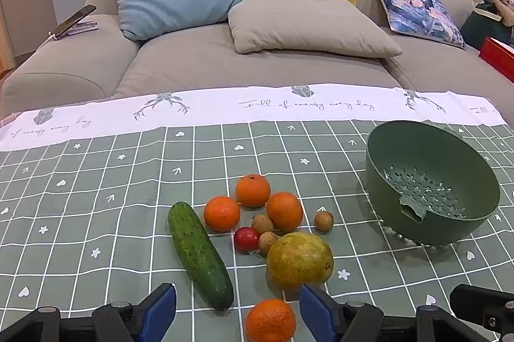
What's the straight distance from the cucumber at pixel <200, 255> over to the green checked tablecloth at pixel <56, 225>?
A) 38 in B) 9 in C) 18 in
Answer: B)
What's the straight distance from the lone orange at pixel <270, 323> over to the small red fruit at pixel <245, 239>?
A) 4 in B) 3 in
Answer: A)
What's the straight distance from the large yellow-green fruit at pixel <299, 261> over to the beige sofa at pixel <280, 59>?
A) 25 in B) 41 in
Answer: A)
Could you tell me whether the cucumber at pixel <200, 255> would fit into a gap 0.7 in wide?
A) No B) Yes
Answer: A)
